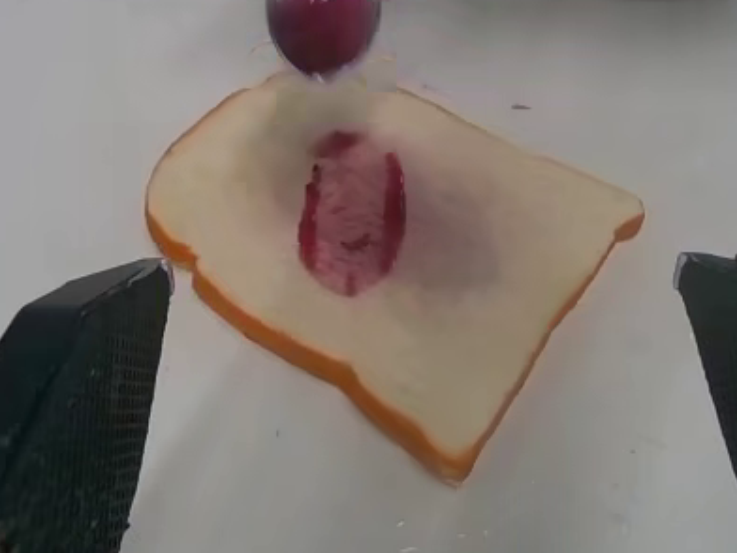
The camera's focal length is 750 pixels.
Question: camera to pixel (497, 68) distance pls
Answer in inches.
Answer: around 11.2 inches

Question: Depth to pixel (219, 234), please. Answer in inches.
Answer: around 8.7 inches

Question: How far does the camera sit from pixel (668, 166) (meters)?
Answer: around 0.255 meters

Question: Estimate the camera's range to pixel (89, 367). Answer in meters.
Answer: around 0.075 meters

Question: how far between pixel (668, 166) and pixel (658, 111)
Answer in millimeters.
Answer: around 28 millimeters

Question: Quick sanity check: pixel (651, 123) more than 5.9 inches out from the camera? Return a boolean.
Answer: true

